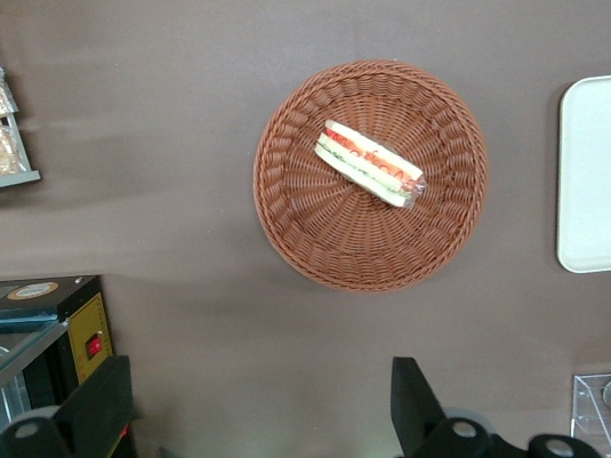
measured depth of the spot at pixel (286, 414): 0.699 meters.
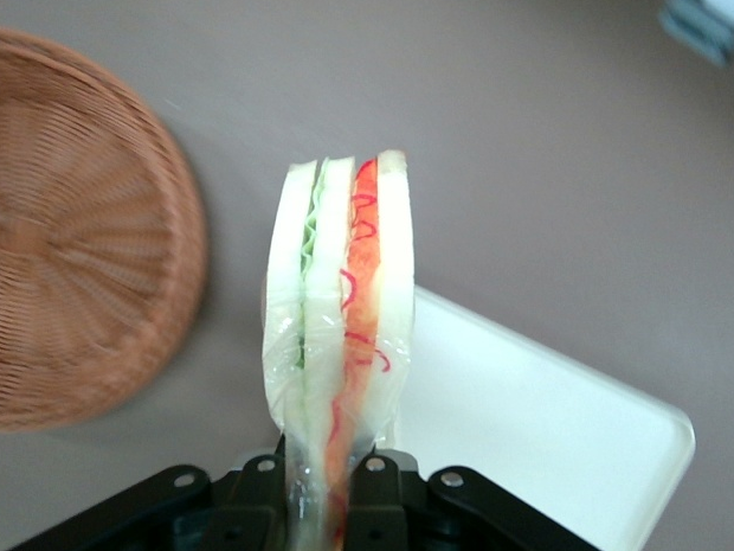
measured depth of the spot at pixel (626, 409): 0.447 meters.
